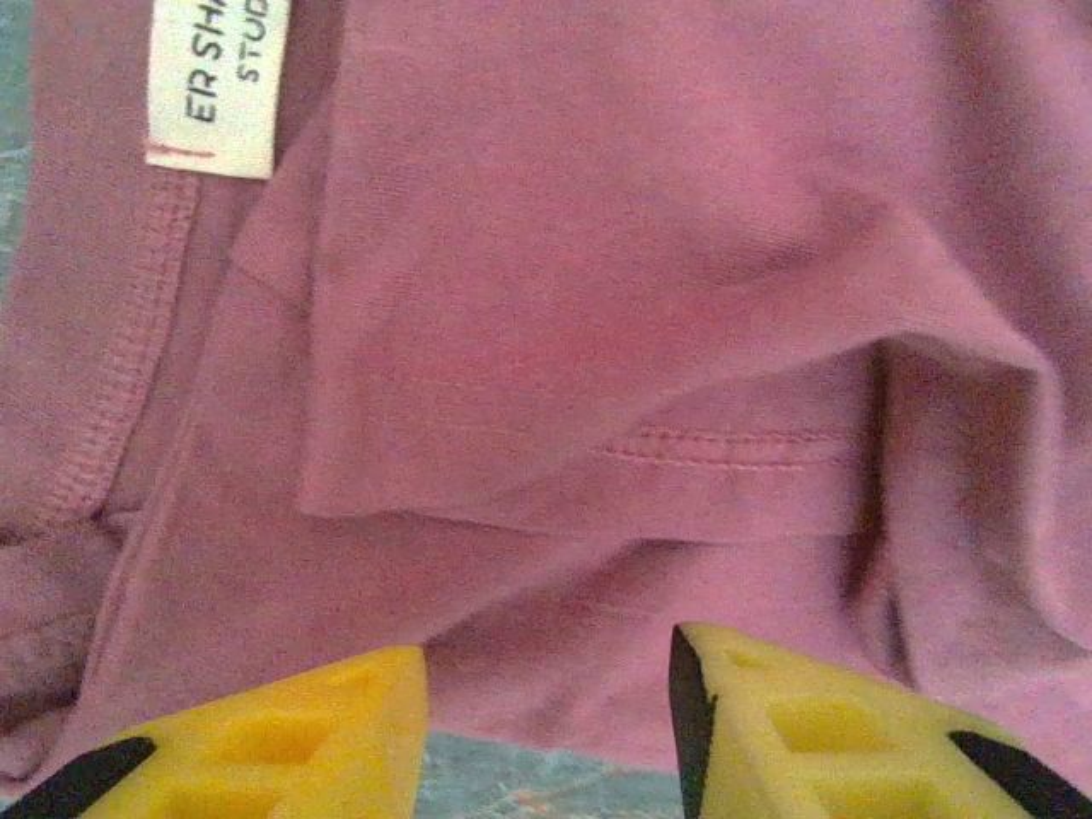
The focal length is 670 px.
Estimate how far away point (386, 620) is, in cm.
11.2
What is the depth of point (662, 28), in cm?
9.2
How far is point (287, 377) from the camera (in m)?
0.11
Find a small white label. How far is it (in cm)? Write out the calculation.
Location: (210, 86)
Opposite edges: (147, 76), (279, 91)
Apparent size = sqrt((279 - 147)^2 + (91 - 76)^2) = 133 px
Real size: about 1.7 cm
Distance from the camera = focal length * real size / apparent size = 670 * 1.7 / 133 = 8.6 cm
